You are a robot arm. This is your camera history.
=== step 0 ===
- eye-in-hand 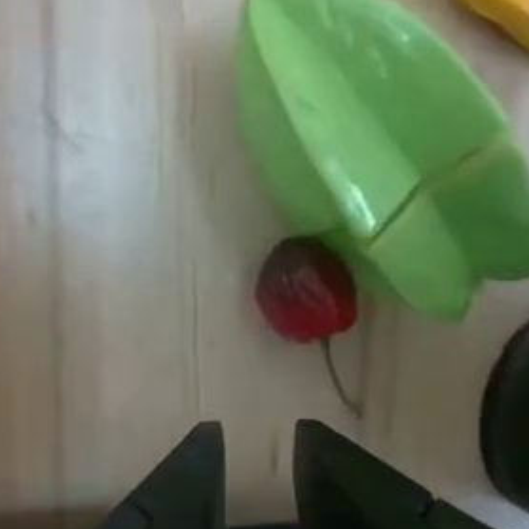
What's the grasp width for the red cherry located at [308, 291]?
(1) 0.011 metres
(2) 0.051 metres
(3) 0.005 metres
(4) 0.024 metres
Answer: 4
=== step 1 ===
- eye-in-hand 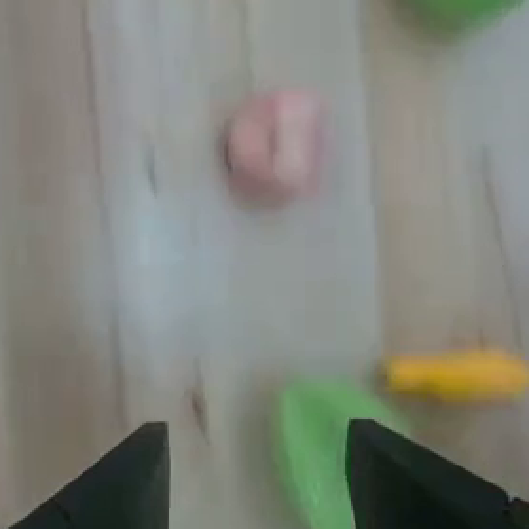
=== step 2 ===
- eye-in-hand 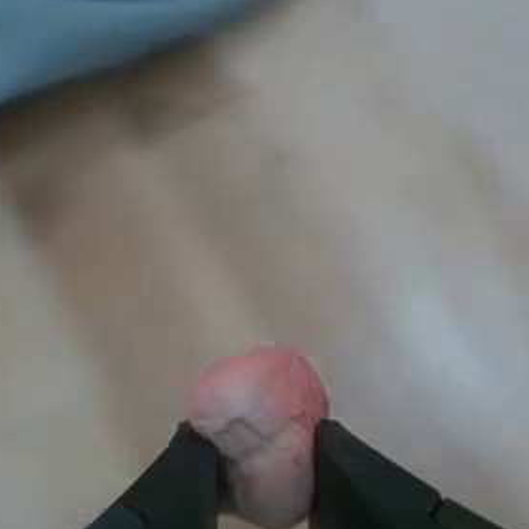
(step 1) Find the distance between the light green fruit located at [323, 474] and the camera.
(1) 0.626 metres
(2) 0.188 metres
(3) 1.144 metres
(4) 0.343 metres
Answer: 2
